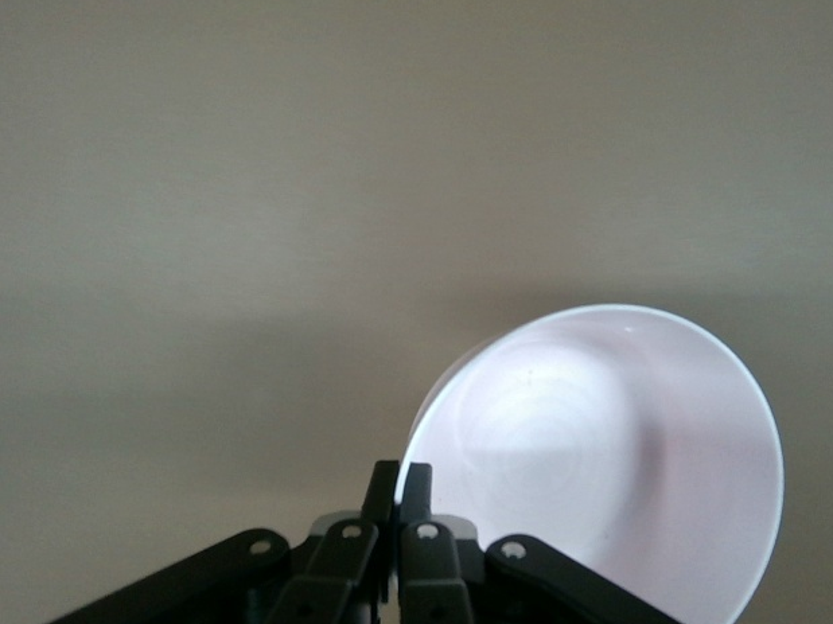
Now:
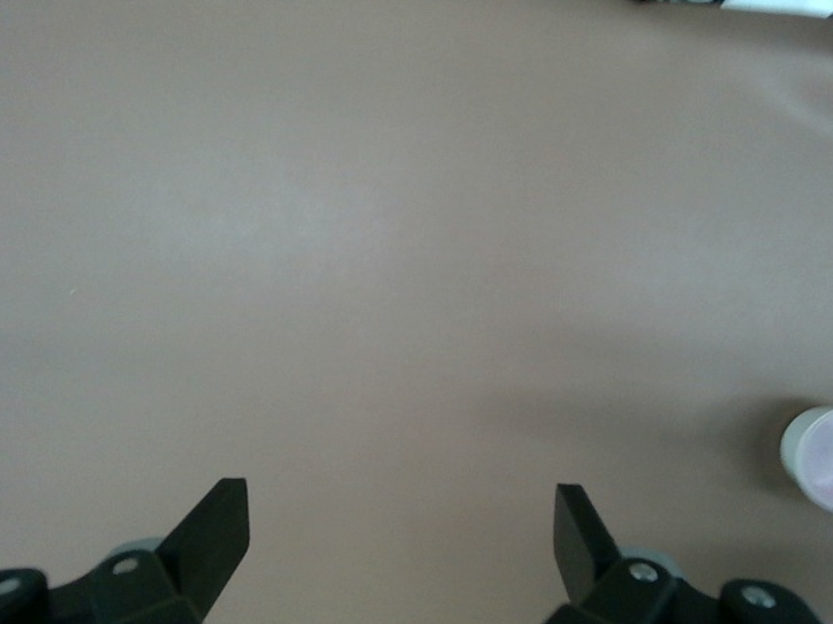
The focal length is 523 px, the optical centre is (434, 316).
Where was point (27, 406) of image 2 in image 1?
out of view
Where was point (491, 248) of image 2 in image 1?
[470, 230]
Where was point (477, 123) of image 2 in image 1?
[421, 15]
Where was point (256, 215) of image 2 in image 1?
[51, 216]
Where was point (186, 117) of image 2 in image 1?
out of view
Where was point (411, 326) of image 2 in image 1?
[348, 378]
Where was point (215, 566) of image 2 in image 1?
on the gripper
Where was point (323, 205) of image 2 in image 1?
[169, 185]
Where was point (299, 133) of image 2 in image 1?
[109, 62]
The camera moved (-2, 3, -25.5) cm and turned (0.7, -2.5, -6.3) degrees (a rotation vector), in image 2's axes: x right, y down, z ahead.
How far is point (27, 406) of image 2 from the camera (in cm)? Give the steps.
Match in image 1: out of view, so can't triangulate
Depth by eye: about 62.6 cm
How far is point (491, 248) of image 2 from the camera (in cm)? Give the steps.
Match in image 1: (470, 230)
Lens distortion: small
Without the rotation = (470, 230) rotated by (-0.7, 2.5, 6.3) degrees = (502, 242)
Parallax in x = 502 - 491 = 11 px
Pixels from centre = 502 - 434 = 68 px
Depth = (focal length * move right - pixels from centre * move ahead) / parallax = (523 * (-2) - 68 * (-25.5)) / 11 = (-1046 - (-1734)) / 11 = 688 / 11 = 62.5 cm
